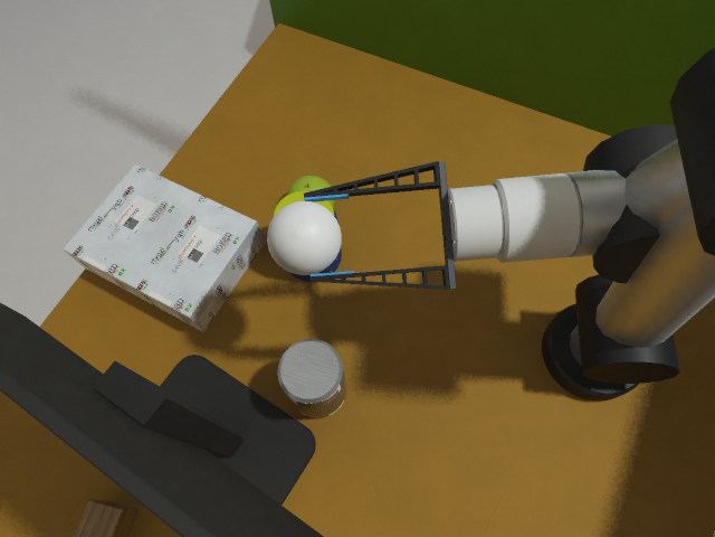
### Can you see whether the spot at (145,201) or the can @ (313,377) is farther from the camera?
The spot at (145,201) is more distant.

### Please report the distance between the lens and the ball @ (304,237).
Looks like 42.8 cm.

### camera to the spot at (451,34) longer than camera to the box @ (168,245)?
Yes.

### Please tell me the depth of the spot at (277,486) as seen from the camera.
That's 61.8 cm.

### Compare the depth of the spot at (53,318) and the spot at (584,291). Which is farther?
Looks like the spot at (53,318).

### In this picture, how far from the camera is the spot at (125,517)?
It's roughly 59.0 cm from the lens.

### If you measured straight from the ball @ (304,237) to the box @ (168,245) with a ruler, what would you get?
I'd say 34.9 cm.

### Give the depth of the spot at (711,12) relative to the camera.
Around 61.9 cm.

